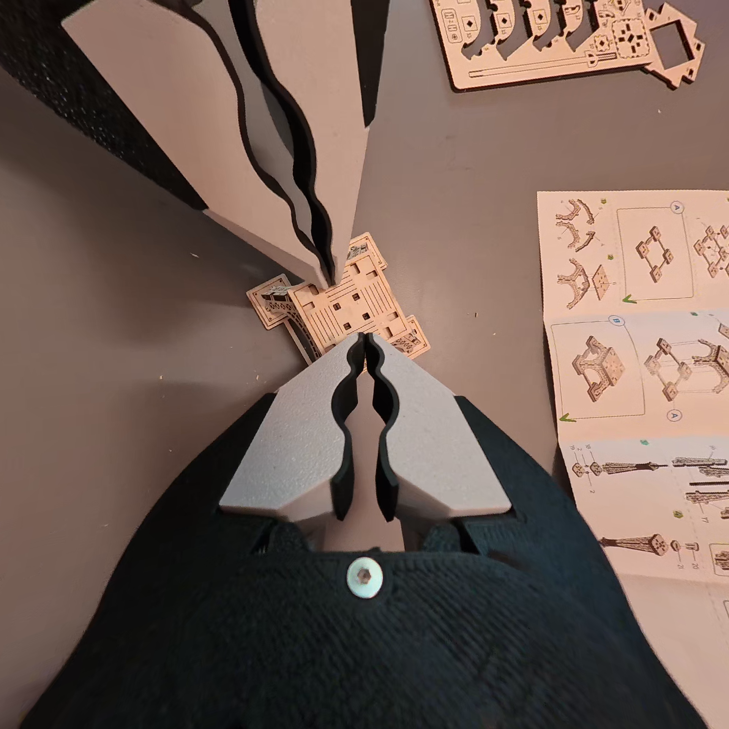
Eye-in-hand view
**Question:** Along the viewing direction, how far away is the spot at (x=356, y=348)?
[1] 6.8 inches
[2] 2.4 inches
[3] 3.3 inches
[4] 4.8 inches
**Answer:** 4

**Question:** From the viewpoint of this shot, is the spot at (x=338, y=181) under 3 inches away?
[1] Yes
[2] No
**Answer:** 2

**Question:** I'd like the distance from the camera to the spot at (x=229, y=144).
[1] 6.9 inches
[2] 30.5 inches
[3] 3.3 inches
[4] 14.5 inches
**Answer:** 3

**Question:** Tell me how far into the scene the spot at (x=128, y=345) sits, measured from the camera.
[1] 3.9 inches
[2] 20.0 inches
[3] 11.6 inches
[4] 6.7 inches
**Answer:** 4

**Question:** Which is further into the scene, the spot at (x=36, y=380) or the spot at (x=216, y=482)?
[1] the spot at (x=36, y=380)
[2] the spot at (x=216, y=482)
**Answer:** 1

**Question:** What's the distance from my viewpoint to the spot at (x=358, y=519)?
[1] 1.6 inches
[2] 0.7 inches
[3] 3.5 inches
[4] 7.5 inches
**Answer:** 4

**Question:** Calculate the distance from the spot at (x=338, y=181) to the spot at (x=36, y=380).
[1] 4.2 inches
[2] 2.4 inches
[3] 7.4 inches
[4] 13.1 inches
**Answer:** 3

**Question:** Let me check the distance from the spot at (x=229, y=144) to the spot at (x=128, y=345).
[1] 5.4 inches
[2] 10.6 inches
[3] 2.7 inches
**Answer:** 1

